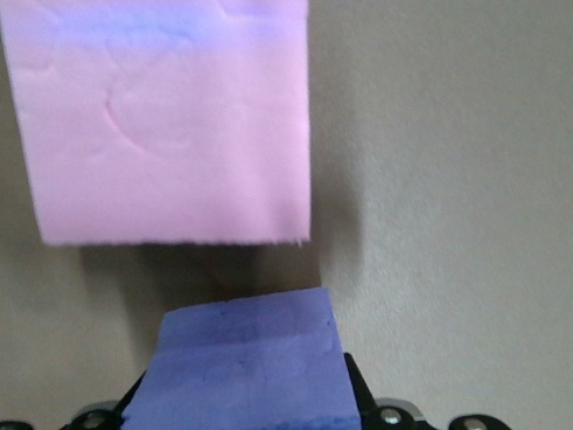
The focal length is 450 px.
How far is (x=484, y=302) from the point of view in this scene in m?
0.176

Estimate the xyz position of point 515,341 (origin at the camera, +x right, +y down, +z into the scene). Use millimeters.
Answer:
(92, 51, 182)

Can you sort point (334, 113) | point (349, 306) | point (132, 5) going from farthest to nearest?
point (349, 306) > point (334, 113) > point (132, 5)

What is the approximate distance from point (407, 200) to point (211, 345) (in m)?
0.083

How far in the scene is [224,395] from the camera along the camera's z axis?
11.2 cm

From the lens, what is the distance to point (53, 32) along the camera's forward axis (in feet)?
0.287

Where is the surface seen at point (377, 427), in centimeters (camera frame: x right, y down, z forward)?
(2.2, 5.0, 10.7)

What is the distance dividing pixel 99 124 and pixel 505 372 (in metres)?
0.180

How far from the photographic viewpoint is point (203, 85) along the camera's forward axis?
0.093 metres

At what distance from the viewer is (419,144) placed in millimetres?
155

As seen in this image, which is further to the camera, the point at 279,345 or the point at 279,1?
the point at 279,345

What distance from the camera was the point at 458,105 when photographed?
0.152m

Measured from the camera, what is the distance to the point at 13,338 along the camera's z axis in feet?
0.556

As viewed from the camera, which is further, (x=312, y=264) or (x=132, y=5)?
(x=312, y=264)

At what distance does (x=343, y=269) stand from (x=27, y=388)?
13.2cm

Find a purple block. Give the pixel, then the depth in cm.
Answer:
[247,385], 11.5 cm

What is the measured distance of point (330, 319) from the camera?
14.2 cm

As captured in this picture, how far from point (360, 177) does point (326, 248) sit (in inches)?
1.13
